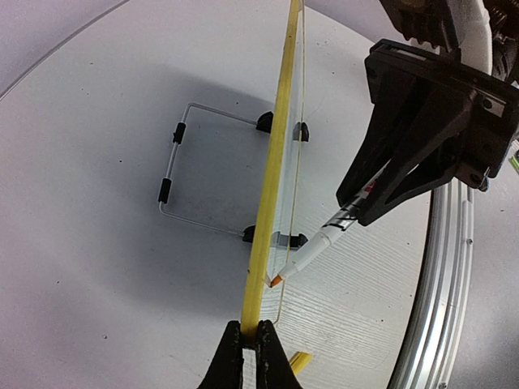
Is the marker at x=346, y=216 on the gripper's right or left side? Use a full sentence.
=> The marker at x=346, y=216 lies to the gripper's right.
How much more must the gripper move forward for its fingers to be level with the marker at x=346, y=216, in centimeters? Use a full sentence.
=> Ignoring sideways offset, the marker at x=346, y=216 is ahead of the fingertips along the approach axis by 5.0 centimeters.
